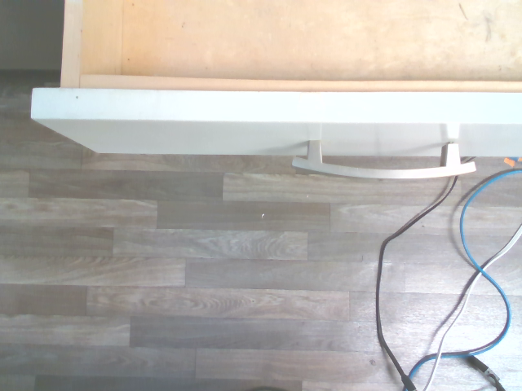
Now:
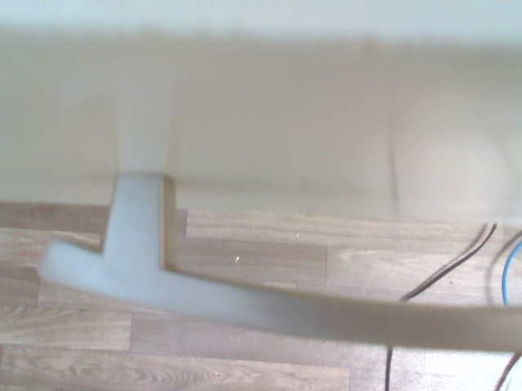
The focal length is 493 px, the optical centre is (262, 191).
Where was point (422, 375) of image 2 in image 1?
[403, 294]
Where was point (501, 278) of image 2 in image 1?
[459, 221]
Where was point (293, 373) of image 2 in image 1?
[308, 297]
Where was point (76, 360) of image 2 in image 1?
[145, 295]
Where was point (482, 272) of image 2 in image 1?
[446, 217]
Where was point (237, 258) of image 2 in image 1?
[263, 215]
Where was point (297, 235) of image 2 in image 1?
[307, 196]
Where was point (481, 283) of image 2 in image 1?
[445, 225]
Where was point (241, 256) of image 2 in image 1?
[266, 213]
